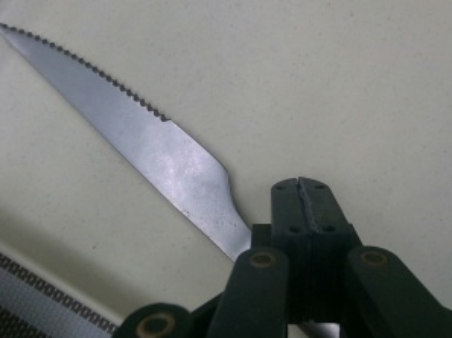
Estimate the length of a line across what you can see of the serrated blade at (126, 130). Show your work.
Physical size ≈ 1.9 cm
Endpoints: (113, 145), (150, 106)
Size in the image = √((150 − 113)² + (145 − 106)²) = 54 px
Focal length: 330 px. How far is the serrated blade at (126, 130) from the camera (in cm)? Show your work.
Depth = focal length × physical size / size in the image = 330 × 1.9 / 54 = 11.6 cm
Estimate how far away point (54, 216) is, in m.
0.114
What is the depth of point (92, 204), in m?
0.114
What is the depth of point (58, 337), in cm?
11.3
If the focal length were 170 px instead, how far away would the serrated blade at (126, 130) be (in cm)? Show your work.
Depth = focal length × physical size / size in the image = 170 × 1.9 / 54 = 6.0 cm
